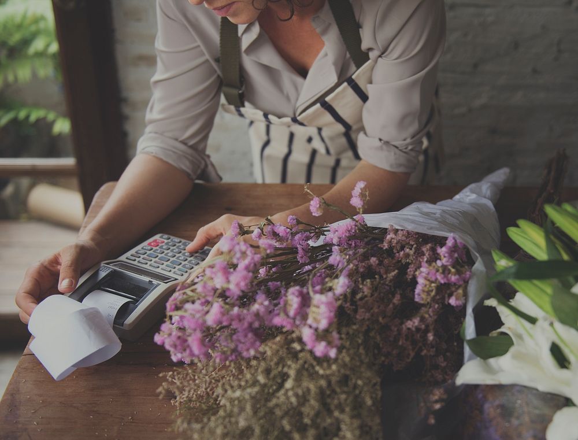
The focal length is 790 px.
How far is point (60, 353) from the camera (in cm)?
98.2
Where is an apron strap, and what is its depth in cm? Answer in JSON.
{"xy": [230, 63], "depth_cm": 135.4}
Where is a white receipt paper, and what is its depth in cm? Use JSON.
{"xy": [73, 332], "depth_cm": 98.7}
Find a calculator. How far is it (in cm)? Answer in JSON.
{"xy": [139, 283], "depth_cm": 110.2}
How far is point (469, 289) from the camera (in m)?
0.90
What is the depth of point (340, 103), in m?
1.39
